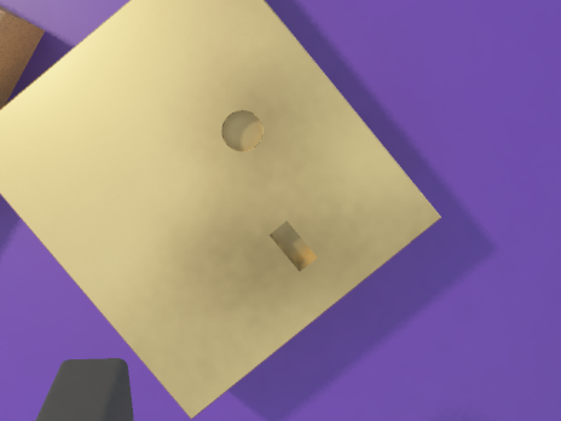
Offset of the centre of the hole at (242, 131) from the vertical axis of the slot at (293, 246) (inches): 1.4 inches
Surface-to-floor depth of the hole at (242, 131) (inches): 0.3 inches
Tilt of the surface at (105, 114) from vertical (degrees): 90 deg
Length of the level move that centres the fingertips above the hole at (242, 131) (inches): 2.0 inches
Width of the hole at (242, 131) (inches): 0.5 inches
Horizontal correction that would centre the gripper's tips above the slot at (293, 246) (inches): 0.8 inches
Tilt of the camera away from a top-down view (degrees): 8 deg
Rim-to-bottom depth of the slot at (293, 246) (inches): 0.4 inches
